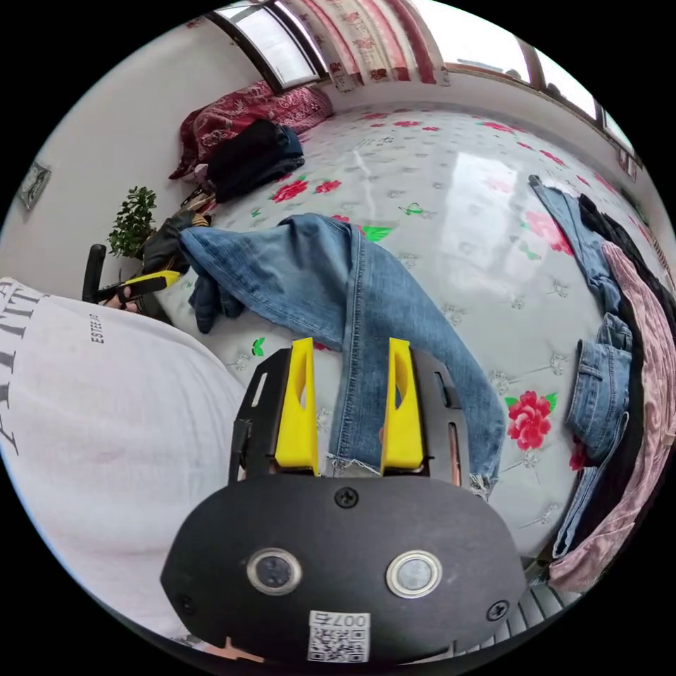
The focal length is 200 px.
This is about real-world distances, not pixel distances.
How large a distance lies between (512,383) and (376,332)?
0.207 m

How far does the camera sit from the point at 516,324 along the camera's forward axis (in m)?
0.223

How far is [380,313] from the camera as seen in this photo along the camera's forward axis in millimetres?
278

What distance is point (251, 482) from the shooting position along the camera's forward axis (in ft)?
0.154

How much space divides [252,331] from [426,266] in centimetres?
34.5

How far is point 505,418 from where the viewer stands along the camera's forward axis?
193 millimetres

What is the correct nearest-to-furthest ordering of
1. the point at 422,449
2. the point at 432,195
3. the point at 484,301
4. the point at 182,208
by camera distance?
1. the point at 422,449
2. the point at 484,301
3. the point at 432,195
4. the point at 182,208

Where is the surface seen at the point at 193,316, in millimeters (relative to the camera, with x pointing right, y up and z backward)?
(-420, 85, -479)

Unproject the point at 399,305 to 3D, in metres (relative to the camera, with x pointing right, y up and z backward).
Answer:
(0.088, 0.058, -0.274)

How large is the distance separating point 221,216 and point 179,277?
1.126ft

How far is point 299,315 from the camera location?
319mm

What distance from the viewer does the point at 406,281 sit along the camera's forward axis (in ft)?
0.950

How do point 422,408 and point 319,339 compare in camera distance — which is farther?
point 319,339

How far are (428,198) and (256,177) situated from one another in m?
0.723

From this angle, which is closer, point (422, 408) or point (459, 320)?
point (422, 408)

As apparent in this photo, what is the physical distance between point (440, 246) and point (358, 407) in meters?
0.305

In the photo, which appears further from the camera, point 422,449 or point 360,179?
point 360,179

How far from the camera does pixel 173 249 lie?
1.867 feet

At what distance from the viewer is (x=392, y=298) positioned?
279mm

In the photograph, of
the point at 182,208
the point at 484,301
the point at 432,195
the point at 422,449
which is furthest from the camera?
the point at 182,208

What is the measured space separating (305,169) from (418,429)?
920 millimetres

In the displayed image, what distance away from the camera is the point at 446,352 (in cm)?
23.8

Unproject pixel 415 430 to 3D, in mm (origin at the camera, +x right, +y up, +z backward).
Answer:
(28, -31, -66)
